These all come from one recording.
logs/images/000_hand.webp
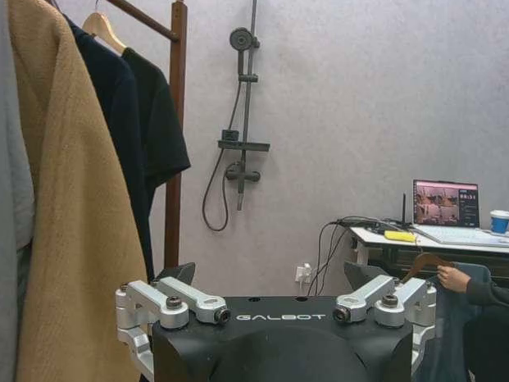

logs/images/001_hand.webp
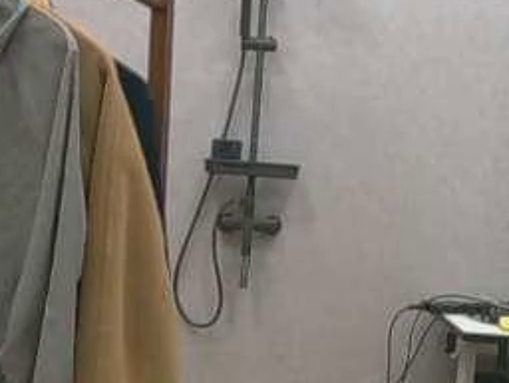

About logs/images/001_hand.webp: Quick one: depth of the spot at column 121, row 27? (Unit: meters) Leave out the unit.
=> 2.44
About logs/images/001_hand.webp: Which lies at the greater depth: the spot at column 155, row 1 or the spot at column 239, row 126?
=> spot at column 239, row 126
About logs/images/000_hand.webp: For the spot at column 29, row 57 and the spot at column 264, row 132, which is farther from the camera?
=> spot at column 264, row 132
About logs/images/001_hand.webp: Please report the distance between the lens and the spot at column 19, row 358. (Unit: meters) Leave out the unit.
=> 0.87
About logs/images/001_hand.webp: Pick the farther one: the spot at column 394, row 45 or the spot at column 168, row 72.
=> spot at column 394, row 45
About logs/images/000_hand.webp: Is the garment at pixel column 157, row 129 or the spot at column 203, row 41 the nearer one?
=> garment at pixel column 157, row 129
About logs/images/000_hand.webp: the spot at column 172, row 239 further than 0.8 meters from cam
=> yes
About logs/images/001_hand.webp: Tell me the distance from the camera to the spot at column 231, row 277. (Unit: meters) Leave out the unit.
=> 2.42
